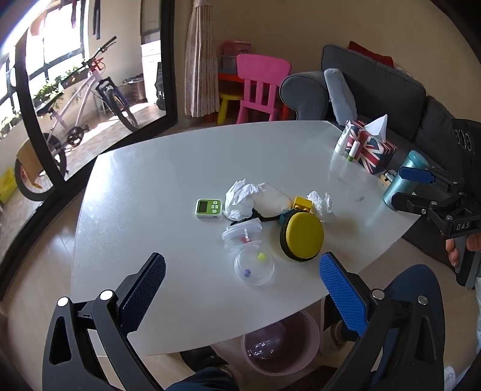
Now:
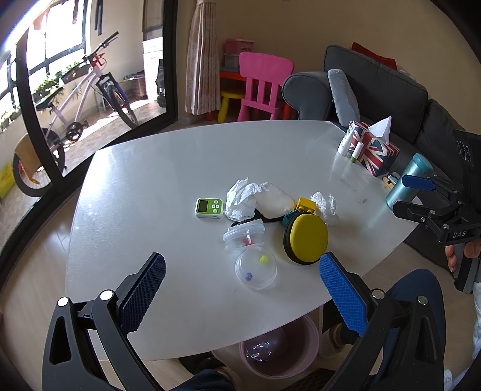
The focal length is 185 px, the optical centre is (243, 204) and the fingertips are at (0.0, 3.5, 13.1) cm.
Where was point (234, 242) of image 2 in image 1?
[233, 240]
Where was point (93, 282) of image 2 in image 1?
[97, 282]
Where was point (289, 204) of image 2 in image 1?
[286, 203]
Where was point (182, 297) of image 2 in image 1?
[183, 294]
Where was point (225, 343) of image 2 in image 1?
[226, 337]
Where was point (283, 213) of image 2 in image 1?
[280, 212]
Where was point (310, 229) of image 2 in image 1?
[306, 227]
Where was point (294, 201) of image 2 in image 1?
[291, 201]
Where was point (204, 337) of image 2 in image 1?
[205, 332]
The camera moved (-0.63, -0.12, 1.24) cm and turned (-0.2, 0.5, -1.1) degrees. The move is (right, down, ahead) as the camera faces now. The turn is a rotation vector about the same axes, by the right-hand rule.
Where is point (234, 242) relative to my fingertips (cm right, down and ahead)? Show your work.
Same point in image 1: (233, 240)
Lens distortion: small
Without the rotation = (233, 240) rotated by (0.2, -0.5, 1.1) degrees = (231, 239)
Disparity in x = 231 - 234 = -3 px, too small to triangulate
Estimated depth ≈ 28.3 cm
Right of the camera = (x - centre x) × depth / focal length = (234 - 243) × 28.3 / 185 = -1.4 cm
Down from the camera = (y - centre y) × depth / focal length = (242 - 204) × 28.3 / 185 = 5.8 cm
From the fingertips = (right, down, depth) - fingertips = (-1.4, 5.8, 28.3) - (0.0, 3.5, 13.1) = (-1.4, 2.3, 15.2) cm
If I closed now, would that point be between the fingertips? no
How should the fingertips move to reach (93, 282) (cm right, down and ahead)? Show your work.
Same point in image 1: (97, 282)
Lens distortion: too large to triangulate
Estimated depth ≈ 20.1 cm
Right of the camera ≈ -23.6 cm
Down from the camera ≈ 12.4 cm
From the fingertips = (right, down, depth) - fingertips = (-23.6, 12.4, 20.1) - (0.0, 3.5, 13.1) = (-23.6, 8.9, 7.0) cm
If I closed now, would that point be between the fingertips? no
